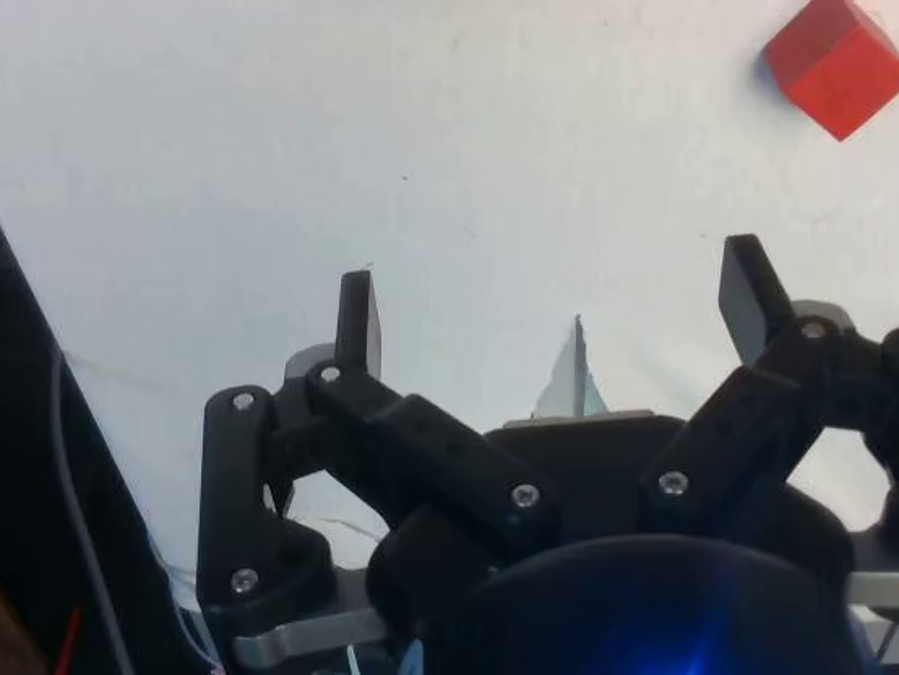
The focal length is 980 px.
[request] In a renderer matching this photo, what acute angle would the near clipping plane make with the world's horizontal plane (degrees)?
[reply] approx. 43 deg
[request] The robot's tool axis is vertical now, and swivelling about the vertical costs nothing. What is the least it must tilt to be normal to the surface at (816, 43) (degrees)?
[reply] approx. 90 deg
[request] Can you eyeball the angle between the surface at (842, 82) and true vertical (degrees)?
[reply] approx. 89 deg
